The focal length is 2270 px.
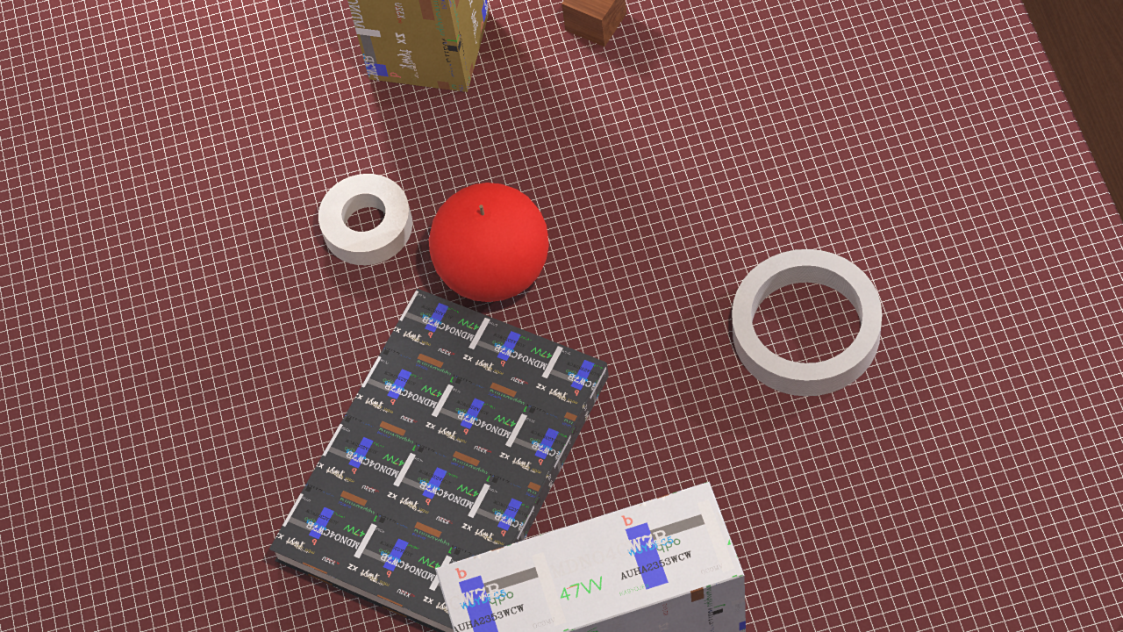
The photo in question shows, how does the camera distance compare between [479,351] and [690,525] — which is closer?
[690,525]

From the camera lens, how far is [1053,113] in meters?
1.639

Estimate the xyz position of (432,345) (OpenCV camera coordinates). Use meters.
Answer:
(-0.089, 0.020, 1.566)

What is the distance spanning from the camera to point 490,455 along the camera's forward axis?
4.995 ft

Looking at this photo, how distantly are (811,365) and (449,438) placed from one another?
249mm

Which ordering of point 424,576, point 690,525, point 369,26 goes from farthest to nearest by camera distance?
point 369,26
point 424,576
point 690,525

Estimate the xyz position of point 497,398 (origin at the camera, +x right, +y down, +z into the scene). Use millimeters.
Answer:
(-43, 56, 1542)

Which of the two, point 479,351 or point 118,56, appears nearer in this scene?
point 479,351

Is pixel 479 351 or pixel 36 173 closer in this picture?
pixel 479 351

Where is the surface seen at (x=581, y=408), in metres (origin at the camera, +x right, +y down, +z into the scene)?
(0.013, 0.063, 1.534)

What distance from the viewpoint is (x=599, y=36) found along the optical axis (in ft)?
5.543

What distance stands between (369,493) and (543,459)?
0.388ft

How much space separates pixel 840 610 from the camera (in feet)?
4.832

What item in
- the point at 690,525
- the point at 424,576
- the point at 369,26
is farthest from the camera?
the point at 369,26

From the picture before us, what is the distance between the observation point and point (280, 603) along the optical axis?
150.7cm

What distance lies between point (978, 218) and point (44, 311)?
2.196 feet

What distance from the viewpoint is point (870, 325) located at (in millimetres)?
1543

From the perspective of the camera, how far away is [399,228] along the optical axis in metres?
1.615

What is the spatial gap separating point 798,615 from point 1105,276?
330 mm

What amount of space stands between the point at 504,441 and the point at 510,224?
148 mm

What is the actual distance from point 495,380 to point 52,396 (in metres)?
0.316

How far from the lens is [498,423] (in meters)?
1.533

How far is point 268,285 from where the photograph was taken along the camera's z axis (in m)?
1.624
